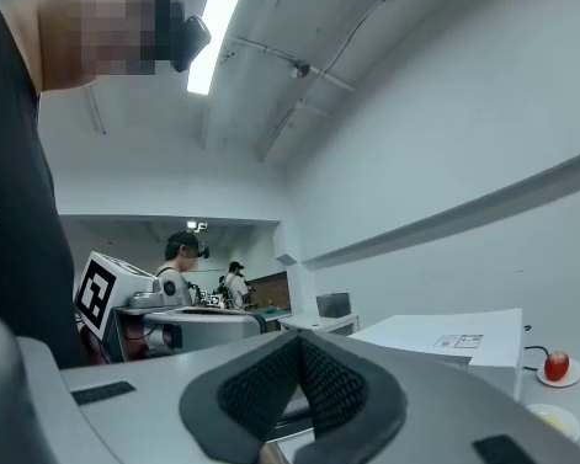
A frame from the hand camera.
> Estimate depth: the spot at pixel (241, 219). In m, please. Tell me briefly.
2.69 m.
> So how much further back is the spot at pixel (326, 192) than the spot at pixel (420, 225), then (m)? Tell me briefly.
It's 0.89 m deeper.
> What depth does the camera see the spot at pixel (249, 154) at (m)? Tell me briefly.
Roughly 2.90 m from the viewpoint.
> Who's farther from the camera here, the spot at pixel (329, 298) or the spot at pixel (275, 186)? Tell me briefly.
The spot at pixel (275, 186) lies farther out.
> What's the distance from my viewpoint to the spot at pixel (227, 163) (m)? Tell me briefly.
Close to 2.70 m.
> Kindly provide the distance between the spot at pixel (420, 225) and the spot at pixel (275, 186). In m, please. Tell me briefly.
About 2.26 m.
